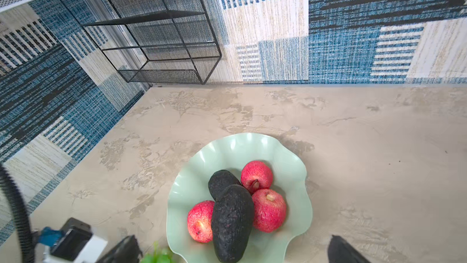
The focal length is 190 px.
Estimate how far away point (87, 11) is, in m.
0.62
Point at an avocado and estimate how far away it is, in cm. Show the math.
Pixel: (233, 206)
Edge pixels: (211, 221), (251, 228)
Size in pixels = √((251 - 211)² + (228 - 221)²) = 41 px
True size ≈ 5.3 cm
Distance = focal length · true size / size in pixels = 190 · 5.3 / 41 = 24.6 cm
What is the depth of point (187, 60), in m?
0.63
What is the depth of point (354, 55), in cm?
45.2
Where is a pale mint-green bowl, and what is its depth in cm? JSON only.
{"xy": [228, 153], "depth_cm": 38.0}
